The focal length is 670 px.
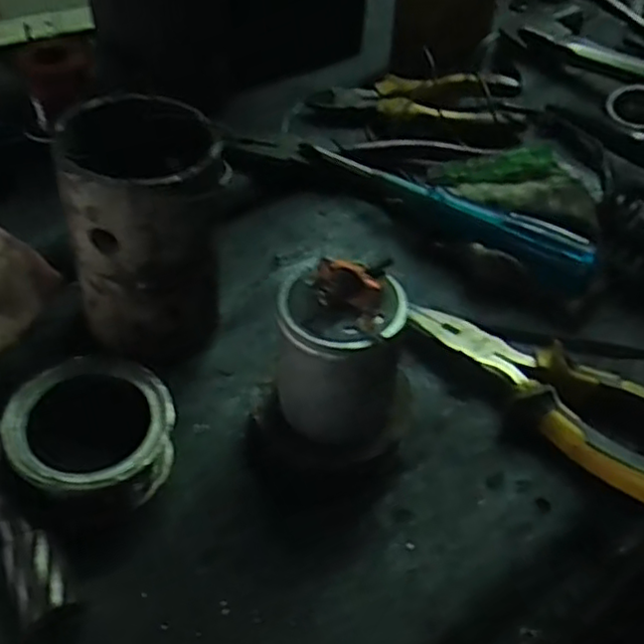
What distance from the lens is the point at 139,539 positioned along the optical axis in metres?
0.271

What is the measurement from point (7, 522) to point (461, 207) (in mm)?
282

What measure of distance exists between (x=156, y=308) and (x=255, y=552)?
11.7 cm

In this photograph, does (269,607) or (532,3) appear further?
(532,3)

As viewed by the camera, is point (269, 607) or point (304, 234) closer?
point (269, 607)

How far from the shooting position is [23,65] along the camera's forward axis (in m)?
0.428

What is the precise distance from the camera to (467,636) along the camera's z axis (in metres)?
0.257

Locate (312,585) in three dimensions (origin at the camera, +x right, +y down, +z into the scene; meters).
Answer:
(-0.004, 0.105, 0.266)

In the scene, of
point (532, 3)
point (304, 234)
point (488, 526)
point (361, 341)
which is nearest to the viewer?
point (361, 341)

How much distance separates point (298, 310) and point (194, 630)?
0.126 metres

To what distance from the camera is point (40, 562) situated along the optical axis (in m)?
0.240

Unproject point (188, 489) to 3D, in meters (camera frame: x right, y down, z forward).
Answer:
(-0.058, 0.072, 0.289)

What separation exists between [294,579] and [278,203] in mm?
248

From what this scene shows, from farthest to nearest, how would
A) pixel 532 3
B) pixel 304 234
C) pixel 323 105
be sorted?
pixel 532 3 > pixel 323 105 > pixel 304 234

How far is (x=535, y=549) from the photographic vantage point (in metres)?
0.279

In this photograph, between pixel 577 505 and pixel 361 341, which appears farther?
pixel 577 505

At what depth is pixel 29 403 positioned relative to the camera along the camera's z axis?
0.271m

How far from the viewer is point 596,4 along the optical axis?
0.650 meters

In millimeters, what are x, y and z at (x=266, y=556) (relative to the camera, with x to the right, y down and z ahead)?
(-23, 96, 275)

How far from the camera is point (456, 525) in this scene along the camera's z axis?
11.10 inches

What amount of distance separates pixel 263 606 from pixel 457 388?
5.62 inches

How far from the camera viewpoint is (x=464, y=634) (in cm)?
25.6
